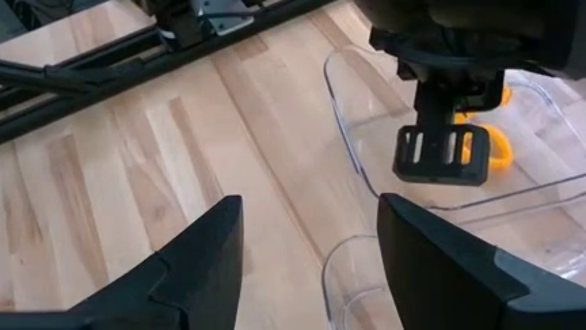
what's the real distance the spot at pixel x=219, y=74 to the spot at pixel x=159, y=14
roughly 9.8 centimeters
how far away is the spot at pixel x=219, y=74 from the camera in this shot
roughly 53.7 centimeters
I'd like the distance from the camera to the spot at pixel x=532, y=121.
roughly 46.3 centimeters
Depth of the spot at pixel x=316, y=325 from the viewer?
roughly 38.1 centimeters
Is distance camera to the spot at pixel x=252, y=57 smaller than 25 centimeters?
nope
